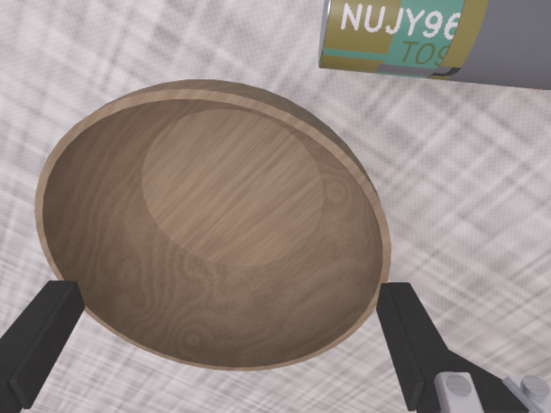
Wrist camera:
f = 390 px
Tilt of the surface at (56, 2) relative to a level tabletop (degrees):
0
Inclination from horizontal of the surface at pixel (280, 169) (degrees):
0
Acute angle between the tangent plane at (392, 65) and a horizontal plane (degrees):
47
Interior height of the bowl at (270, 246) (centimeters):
4
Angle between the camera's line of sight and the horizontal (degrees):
56
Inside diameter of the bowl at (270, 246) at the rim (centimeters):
10
